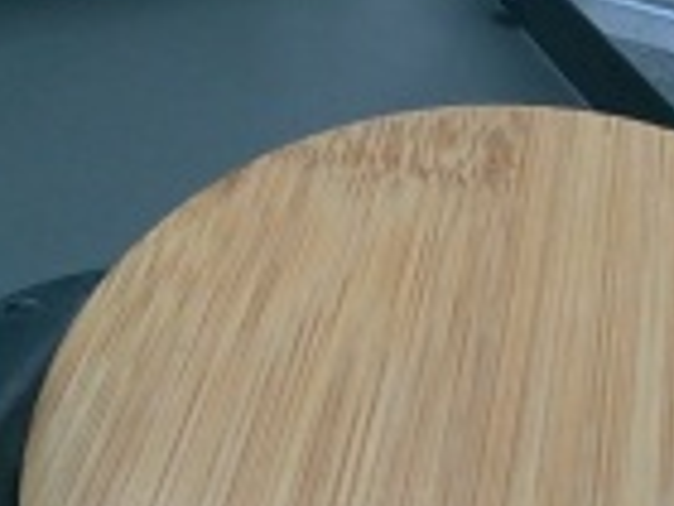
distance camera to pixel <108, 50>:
0.271 m
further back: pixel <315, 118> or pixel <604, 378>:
pixel <315, 118>
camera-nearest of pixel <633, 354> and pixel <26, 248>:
pixel <633, 354>
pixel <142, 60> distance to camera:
0.268 m
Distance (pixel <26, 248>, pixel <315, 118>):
0.074 m
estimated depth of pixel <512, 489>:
0.061 m
